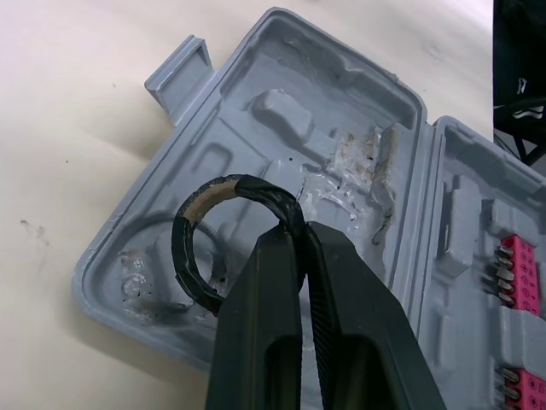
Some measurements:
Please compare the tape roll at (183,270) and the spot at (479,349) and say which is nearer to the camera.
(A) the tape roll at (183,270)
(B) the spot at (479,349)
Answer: (A)
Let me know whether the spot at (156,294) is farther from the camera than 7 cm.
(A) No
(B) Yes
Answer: (B)
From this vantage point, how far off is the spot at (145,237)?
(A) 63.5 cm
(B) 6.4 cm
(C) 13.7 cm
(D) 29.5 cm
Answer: (C)
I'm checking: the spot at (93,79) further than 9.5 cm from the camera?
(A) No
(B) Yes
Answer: (B)
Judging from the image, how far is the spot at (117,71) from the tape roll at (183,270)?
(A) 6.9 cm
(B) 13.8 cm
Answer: (B)
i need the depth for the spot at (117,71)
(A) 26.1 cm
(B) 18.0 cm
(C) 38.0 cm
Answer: (B)
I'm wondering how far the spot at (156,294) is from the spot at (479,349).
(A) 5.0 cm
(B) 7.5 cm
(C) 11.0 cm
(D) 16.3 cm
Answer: (D)
